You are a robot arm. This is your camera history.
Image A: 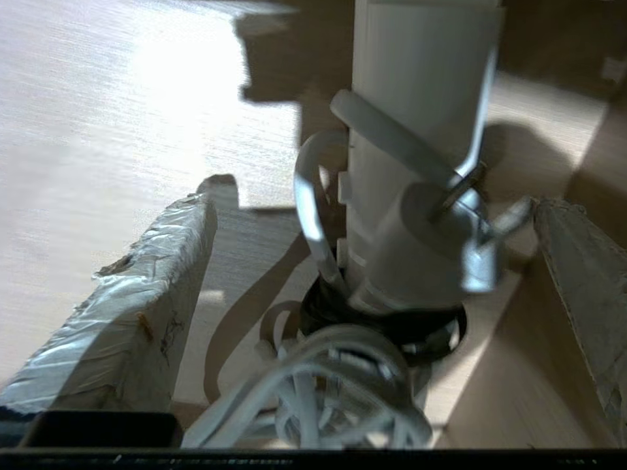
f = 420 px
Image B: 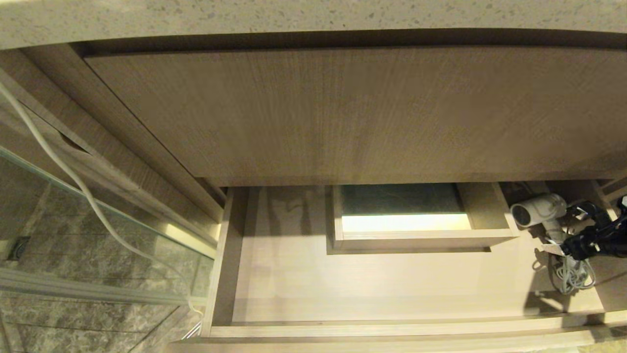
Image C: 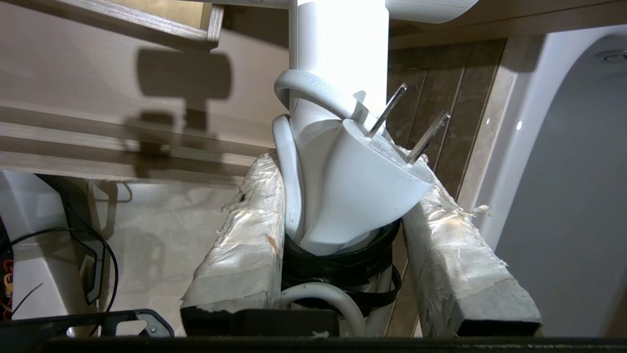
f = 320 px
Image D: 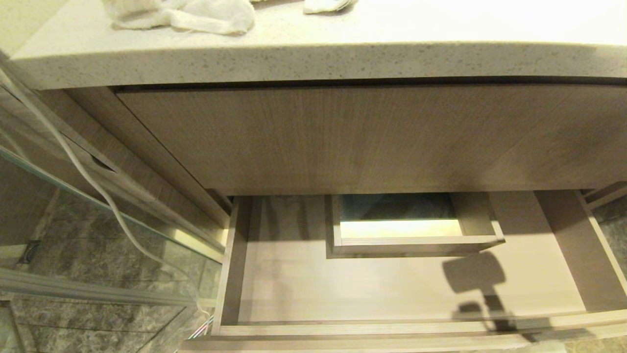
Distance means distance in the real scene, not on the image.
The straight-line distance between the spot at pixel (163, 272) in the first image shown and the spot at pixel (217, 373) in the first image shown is 107 millimetres.
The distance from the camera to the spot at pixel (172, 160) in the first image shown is 145 millimetres.
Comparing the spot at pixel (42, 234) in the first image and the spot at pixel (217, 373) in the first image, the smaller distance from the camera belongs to the spot at pixel (42, 234) in the first image.
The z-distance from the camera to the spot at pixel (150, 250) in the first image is 98 millimetres.
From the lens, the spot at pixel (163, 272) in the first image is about 93 millimetres away.
